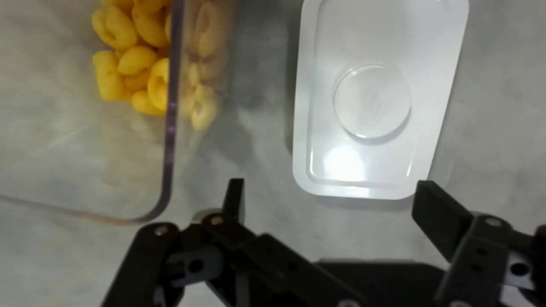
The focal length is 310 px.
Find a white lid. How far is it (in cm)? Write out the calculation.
Position in the image: (380, 46)
Edges: (296, 92), (447, 100)
Span in pixels = sqrt((447 - 296)^2 + (100 - 92)^2) = 151 px
True span: about 12.0 cm
Depth = focal length * true span / span in pixels = 310 * 12.0 / 151 = 24.6 cm
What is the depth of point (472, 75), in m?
0.240
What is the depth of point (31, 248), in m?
0.356
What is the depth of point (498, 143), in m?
0.262
